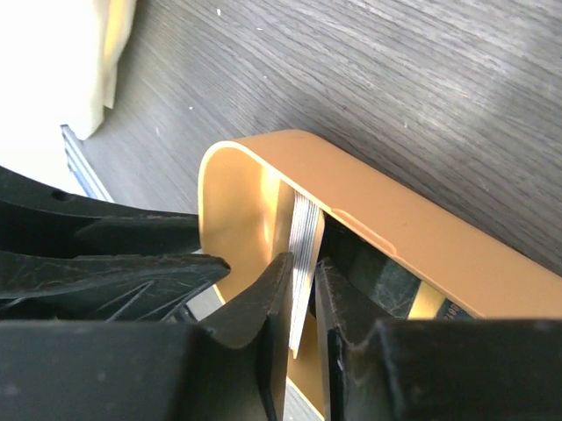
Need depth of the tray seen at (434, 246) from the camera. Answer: 107 mm.
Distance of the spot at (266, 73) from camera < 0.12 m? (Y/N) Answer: N
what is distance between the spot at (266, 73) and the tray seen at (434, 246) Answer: Somewhere around 125 mm.
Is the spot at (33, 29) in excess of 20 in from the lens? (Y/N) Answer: N
